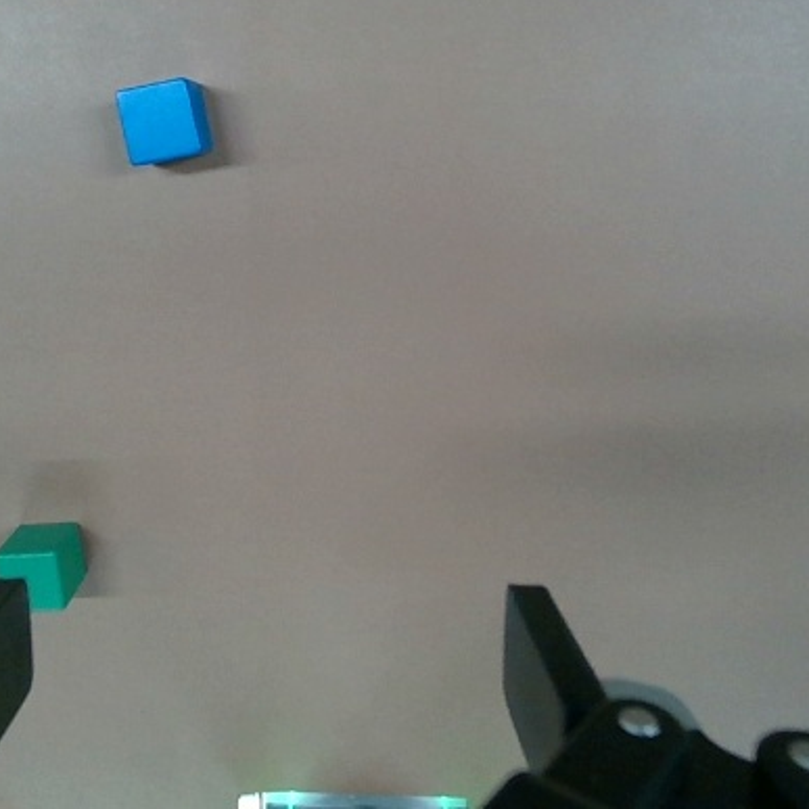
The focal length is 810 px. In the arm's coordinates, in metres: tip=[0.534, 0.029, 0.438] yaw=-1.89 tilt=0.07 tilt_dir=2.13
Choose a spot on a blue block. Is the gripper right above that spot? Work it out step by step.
Blue block: pixel (164, 118)
Where the gripper would land: (336, 289)
Gap right in the image ≈ -0.110 m
Gap up in the image ≈ 0.122 m
Image right, in the arm's axes = (cos(yaw), sin(yaw)) = (cos(-1.89), sin(-1.89)) = (-0.314, -0.949)
Image up, in the arm's axes = (-sin(yaw), cos(yaw)) = (0.949, -0.314)
Move = gap right × image right + gap up × image up = -0.110 × (-0.314, -0.949) + 0.122 × (0.949, -0.314) = (0.150, 0.066) m
Target = tip + move = (0.534, 0.029) + (0.150, 0.066) = (0.684, 0.095) m
Distance to move = √(0.150² + 0.066²) = 0.164 m
Lined up (within 0.02 m)? 0.164 ≥ 0.02, so no
